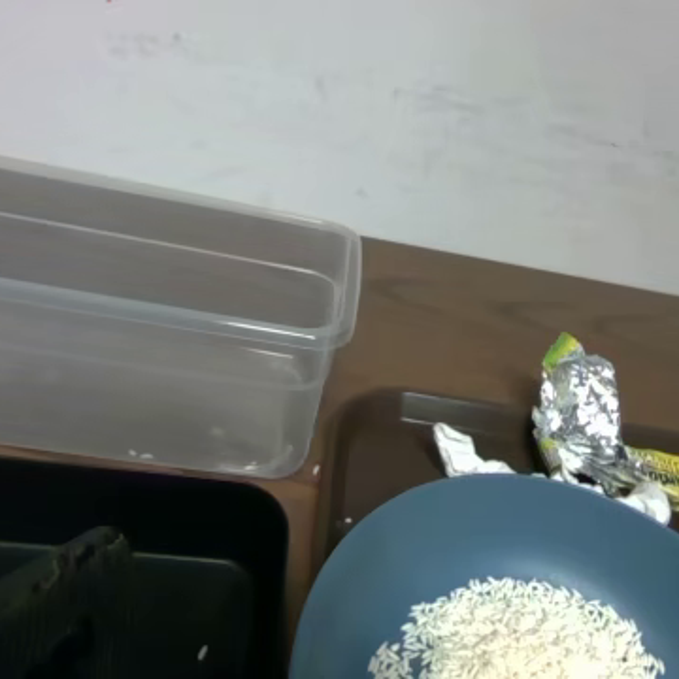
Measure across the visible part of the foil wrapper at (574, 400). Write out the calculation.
Actual size: about 9.1 cm
Opposite edges: (557, 342), (598, 481)
Size in the image = sqrt((598 - 557)^2 + (481 - 342)^2) = 145 px
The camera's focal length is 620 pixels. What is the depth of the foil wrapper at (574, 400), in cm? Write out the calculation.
Depth = focal length * actual size / size in the image = 620 * 9.1 / 145 = 38.9 cm
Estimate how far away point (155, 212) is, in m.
0.36
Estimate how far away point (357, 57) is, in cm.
52.9
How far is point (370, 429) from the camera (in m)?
0.37
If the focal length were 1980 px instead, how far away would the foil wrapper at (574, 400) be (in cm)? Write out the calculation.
Depth = focal length * actual size / size in the image = 1980 * 9.1 / 145 = 124.3 cm
